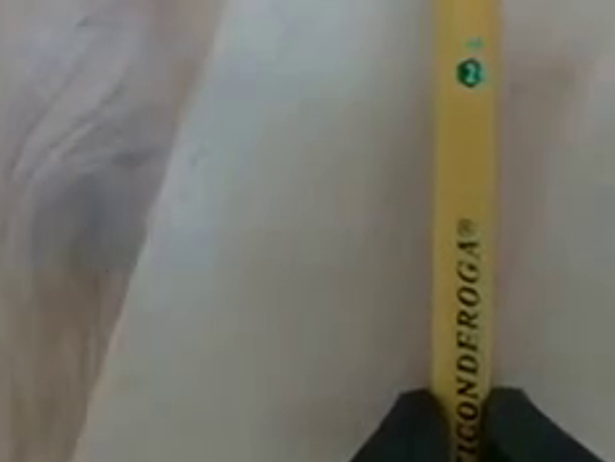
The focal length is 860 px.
**Range to the yellow wooden pencil near (465, 120)? Use cm.**
8.7 cm

**From the camera, how far is the point at (149, 154)? Use cm.**
9.2 cm

**How much is the distance from the yellow wooden pencil near (465, 120) to the point at (381, 344)? Use cm.**
2.6 cm

**Tell me how far into the scene the point at (592, 146) sits, measured from the camera. Use cm.**
8.8 cm

